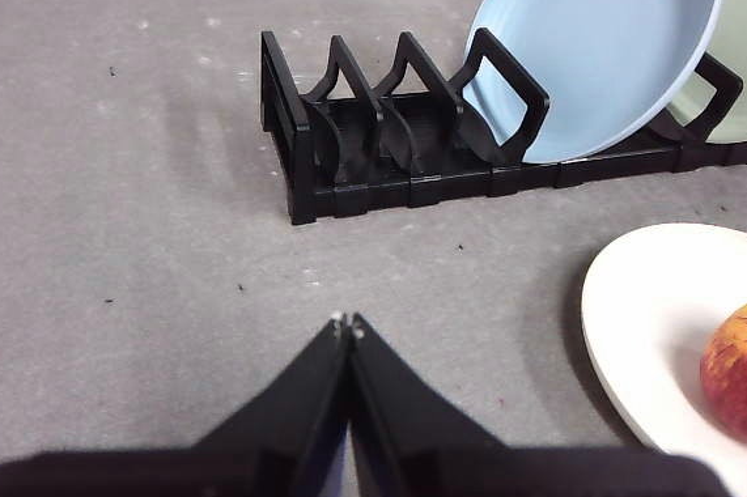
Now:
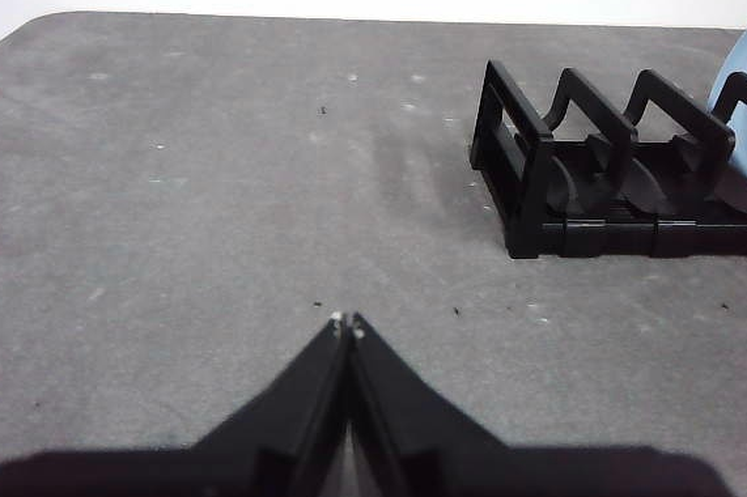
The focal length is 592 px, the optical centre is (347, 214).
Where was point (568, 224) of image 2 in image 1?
[336, 191]
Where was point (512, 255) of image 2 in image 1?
[293, 222]
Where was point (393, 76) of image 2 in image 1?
[187, 21]
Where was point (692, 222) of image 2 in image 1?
[438, 177]
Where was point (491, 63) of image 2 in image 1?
[263, 35]
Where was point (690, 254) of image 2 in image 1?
[439, 201]
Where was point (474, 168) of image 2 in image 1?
[264, 129]
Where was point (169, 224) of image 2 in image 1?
out of view
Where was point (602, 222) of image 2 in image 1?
[364, 186]
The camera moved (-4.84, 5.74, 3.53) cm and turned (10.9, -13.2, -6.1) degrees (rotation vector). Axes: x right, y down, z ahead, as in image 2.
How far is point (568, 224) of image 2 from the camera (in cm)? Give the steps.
Same point in image 1: (336, 191)
Lens distortion: small
Corrected for the turn = (336, 191) rotated by (-10.9, 13.2, 6.1) degrees = (472, 312)
Shift in x = 472 - 568 = -96 px
Pixels from centre = 472 - 347 = 125 px
Depth = (focal length * move right - pixels from centre * move ahead) / shift = (592 * (-4.84) - 125 * 3.53) / (-96) = (-2865.28 - 441.25) / (-96) = -3306.53 / (-96) = 34.4 cm
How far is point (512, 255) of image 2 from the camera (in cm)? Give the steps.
Same point in image 1: (293, 222)
Lens distortion: small
Corrected for the turn = (293, 222) rotated by (-10.9, 13.2, 6.1) degrees = (424, 338)
Shift in x = 424 - 512 = -88 px
Pixels from centre = 424 - 347 = 77 px
Depth = (focal length * move right - pixels from centre * move ahead) / shift = (592 * (-4.84) - 77 * 3.53) / (-88) = (-2865.28 - 271.81) / (-88) = -3137.09 / (-88) = 35.6 cm
